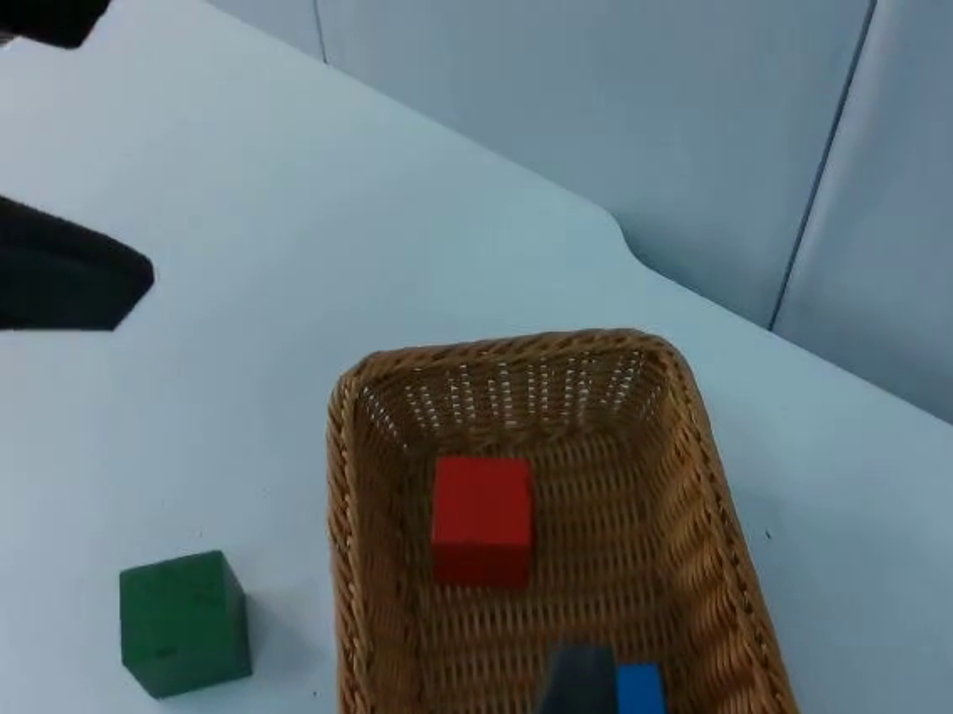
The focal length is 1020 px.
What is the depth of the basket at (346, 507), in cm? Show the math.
Physical span ≈ 19.8 cm
Edge pixels: (333, 584), (753, 566)
Span in the image = √((753 − 333)² + (584 − 566)²) = 420 px
Depth = focal length × physical span / span in the image = 1020 × 19.8 / 420 = 48.1 cm
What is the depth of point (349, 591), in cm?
47.5
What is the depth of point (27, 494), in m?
0.577
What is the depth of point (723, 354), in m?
0.642
